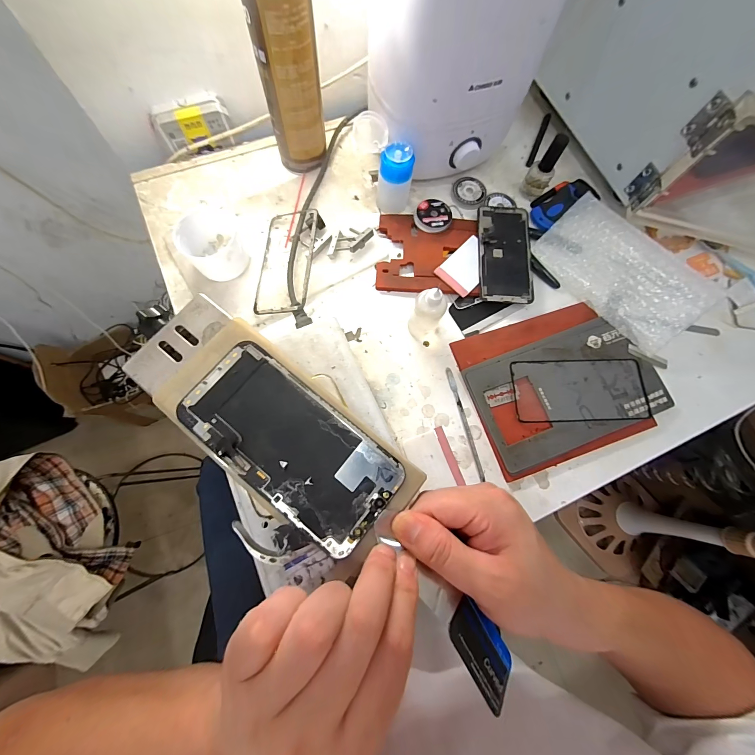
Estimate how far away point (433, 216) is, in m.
0.422
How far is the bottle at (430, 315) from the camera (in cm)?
36.1
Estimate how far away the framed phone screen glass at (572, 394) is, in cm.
38.1
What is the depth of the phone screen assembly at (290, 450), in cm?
20.6
